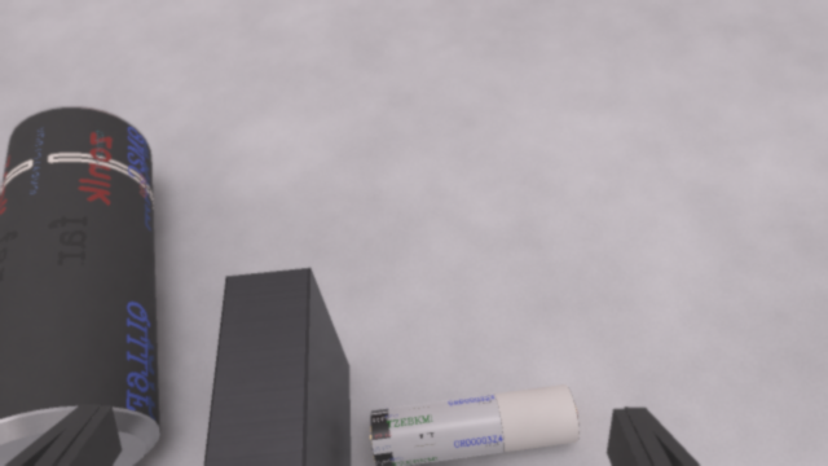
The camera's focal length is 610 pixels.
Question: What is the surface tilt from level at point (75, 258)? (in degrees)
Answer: About 28 deg.

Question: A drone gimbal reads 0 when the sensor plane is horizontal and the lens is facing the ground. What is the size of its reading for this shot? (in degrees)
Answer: About 35 deg.

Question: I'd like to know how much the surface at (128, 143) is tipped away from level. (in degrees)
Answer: About 65 deg.

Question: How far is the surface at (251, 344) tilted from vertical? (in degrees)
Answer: About 90 deg.

